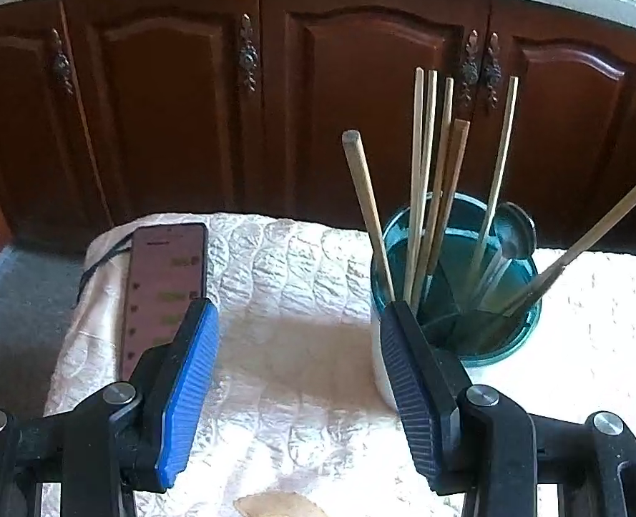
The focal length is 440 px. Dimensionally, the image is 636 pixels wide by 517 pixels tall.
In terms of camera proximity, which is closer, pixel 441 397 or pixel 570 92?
pixel 441 397

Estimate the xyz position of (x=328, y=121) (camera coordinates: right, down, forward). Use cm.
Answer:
(2.0, -24.5, 76.7)

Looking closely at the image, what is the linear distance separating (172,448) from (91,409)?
0.016 m

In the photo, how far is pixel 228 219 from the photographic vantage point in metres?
0.403

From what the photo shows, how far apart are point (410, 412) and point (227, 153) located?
0.801 metres

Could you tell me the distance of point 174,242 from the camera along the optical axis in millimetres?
381

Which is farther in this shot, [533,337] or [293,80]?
[293,80]

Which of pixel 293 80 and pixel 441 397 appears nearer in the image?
pixel 441 397

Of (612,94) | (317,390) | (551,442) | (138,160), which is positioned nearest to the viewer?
(551,442)

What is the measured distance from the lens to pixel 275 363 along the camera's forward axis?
1.127 ft

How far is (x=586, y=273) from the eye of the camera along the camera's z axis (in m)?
0.368

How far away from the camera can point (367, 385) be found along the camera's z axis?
0.337 m

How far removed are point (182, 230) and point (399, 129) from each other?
0.509 meters

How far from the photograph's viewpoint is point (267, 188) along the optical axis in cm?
87.9

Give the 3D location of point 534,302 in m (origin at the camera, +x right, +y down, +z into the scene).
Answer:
(0.140, 0.032, 0.263)

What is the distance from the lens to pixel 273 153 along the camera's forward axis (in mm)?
820

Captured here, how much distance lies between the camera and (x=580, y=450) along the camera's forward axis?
0.221 ft

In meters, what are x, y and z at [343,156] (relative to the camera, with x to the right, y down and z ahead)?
(0.049, -0.190, 0.813)

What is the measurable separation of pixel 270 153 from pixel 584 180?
64.7cm

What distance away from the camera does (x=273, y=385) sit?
1.092 ft

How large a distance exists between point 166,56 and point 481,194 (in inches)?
25.67

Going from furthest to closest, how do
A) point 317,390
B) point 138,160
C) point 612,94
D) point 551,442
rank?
1. point 138,160
2. point 612,94
3. point 317,390
4. point 551,442

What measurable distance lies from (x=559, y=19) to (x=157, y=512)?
83.5 centimetres
